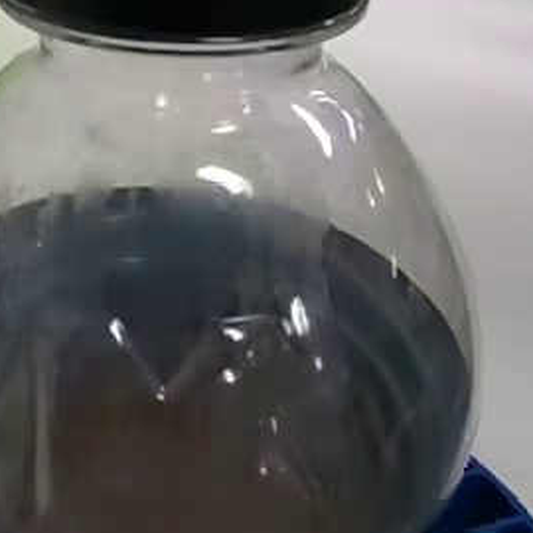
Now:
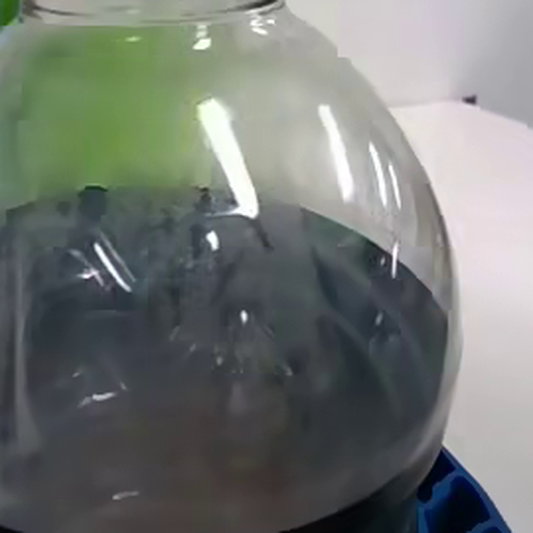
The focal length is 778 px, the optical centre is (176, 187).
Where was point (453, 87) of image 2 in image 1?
out of view
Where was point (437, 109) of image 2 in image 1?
out of view
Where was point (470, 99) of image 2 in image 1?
out of view
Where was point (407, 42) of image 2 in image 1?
out of view
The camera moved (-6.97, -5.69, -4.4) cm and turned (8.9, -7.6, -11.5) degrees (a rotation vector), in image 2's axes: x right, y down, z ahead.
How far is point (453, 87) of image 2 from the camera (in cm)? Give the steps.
Same point in image 1: out of view, so can't triangulate
Depth ≈ 94.9 cm
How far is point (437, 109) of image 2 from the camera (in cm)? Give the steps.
Same point in image 1: out of view, so can't triangulate
Depth ≈ 91.9 cm
